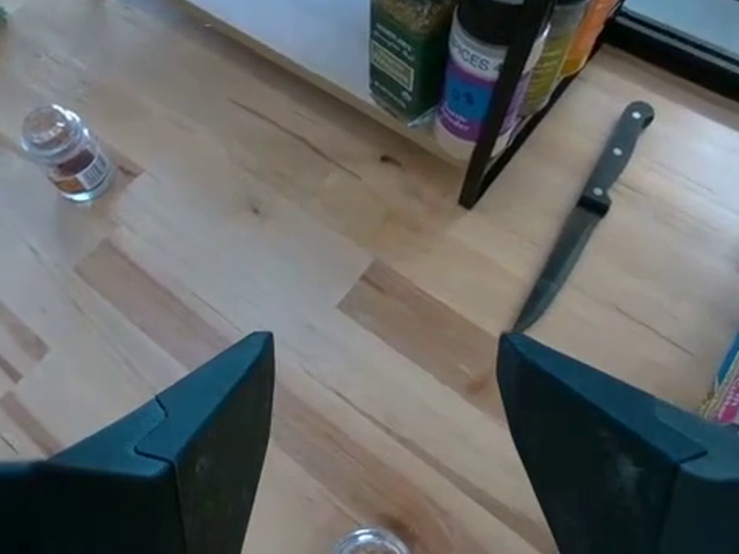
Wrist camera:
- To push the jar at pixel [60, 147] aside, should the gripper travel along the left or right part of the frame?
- left
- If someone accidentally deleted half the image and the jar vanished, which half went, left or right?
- left
